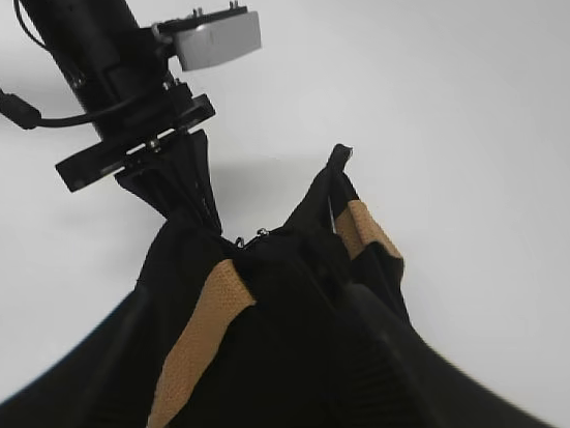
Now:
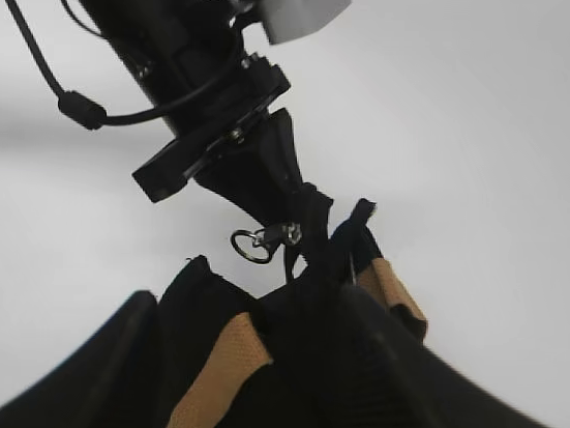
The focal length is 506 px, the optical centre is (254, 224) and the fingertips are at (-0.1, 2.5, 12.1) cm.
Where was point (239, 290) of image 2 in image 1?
[223, 240]
